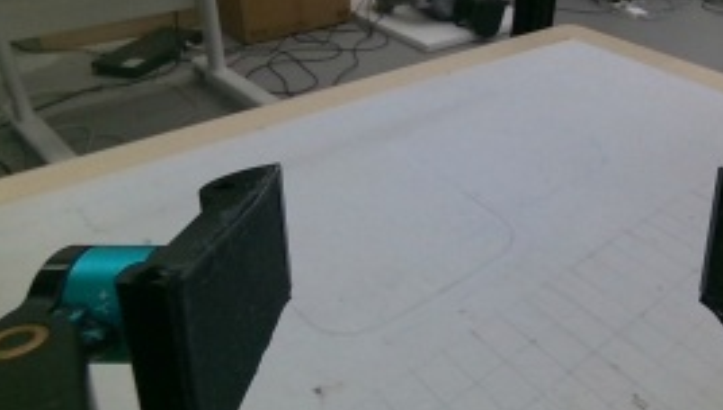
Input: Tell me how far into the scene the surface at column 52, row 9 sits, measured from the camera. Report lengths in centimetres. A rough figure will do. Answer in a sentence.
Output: The camera sees the surface at column 52, row 9 at a depth of 170 centimetres.
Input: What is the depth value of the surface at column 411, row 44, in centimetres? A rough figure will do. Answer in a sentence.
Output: The camera sees the surface at column 411, row 44 at a depth of 238 centimetres.
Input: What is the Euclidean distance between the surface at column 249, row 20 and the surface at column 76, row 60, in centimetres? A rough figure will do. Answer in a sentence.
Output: The distance of the surface at column 249, row 20 from the surface at column 76, row 60 is about 64 centimetres.
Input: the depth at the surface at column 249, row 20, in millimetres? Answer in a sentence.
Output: In camera coordinates, the surface at column 249, row 20 has a depth of 2341 millimetres.
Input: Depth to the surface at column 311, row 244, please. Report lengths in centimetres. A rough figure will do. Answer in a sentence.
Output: The estimated depth of the surface at column 311, row 244 from the camera is 36 centimetres.
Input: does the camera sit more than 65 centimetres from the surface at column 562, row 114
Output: No
